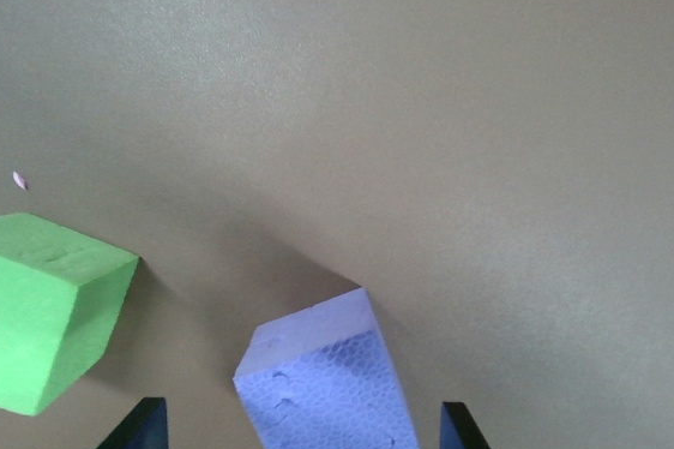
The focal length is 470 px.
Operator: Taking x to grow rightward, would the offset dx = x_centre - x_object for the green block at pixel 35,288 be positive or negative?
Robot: Positive.
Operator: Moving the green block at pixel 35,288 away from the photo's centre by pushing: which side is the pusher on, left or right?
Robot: Right.
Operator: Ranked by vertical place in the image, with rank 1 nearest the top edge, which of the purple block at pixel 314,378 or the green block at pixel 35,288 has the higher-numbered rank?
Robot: The purple block.
